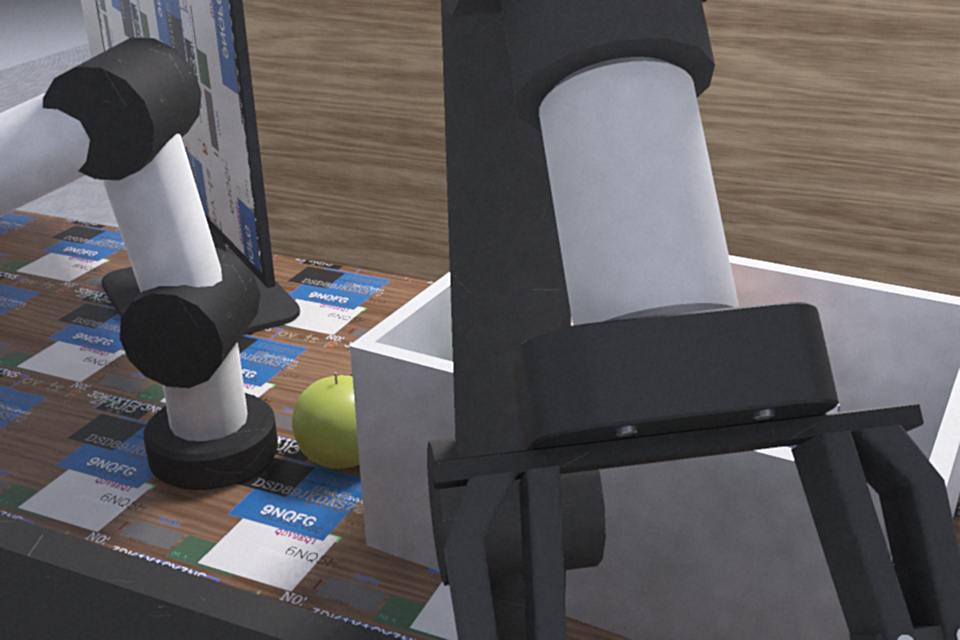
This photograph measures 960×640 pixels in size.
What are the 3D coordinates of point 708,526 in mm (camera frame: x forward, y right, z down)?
(660, 138, 124)

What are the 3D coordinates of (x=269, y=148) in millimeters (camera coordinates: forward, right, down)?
(1666, -320, -260)

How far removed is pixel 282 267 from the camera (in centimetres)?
128.2

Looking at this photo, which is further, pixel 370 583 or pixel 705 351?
pixel 370 583

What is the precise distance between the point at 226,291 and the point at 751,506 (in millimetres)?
437

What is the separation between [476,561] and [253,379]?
0.819 meters

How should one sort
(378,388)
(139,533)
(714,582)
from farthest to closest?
(139,533) → (378,388) → (714,582)

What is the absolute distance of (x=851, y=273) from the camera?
4.513 ft

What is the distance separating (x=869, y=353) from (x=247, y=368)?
57.3 cm

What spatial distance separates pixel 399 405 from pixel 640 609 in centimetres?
20.8

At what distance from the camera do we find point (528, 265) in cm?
47.3

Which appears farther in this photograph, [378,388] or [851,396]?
[851,396]

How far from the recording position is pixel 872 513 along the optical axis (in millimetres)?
267

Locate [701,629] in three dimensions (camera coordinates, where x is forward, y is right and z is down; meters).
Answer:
(0.696, 0.141, 0.196)

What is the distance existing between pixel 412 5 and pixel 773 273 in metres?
0.799

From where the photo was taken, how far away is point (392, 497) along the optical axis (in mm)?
787

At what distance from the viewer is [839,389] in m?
0.855

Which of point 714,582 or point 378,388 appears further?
point 378,388

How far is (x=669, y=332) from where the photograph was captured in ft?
0.862

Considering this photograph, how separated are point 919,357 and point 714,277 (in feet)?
1.972

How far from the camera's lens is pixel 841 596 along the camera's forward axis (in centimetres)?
28.1

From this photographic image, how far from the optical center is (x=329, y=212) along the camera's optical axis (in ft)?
5.481

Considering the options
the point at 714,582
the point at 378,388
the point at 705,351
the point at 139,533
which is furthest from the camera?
the point at 139,533
